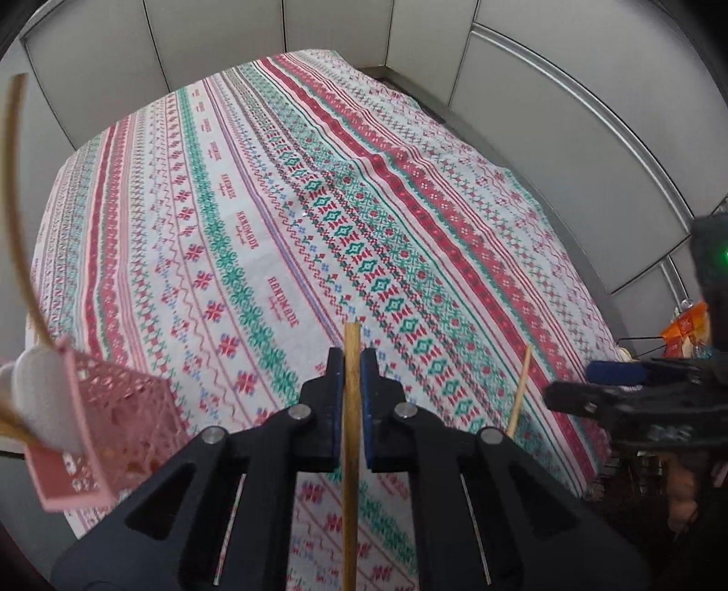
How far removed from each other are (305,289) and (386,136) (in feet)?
0.77

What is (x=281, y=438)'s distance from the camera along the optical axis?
0.06 m

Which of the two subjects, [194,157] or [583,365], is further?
[194,157]

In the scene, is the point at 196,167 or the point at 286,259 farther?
the point at 196,167

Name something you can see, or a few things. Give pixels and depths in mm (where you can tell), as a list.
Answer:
- thin wooden stick [14, 205]
- wooden chopstick [351, 455]
- patterned tablecloth [273, 227]: 231 mm
- pink perforated utensil holder [114, 409]
- white spoon [41, 396]

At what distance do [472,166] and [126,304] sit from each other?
1.283 feet

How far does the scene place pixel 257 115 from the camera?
0.33 m

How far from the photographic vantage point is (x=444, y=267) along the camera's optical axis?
24.6cm

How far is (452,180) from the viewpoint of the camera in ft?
0.98

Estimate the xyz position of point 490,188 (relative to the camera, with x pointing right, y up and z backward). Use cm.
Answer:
(15.7, 12.1, -30.1)

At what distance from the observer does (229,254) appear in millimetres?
217

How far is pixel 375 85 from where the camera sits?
0.38m

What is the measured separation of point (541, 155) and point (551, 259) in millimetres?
560

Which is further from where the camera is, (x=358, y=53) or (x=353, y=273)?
(x=358, y=53)

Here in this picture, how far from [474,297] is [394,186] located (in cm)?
13.4

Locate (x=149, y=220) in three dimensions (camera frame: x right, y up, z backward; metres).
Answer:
(-0.207, 0.072, -0.234)

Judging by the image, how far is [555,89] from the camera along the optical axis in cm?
45.2

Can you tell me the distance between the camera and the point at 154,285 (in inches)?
7.88
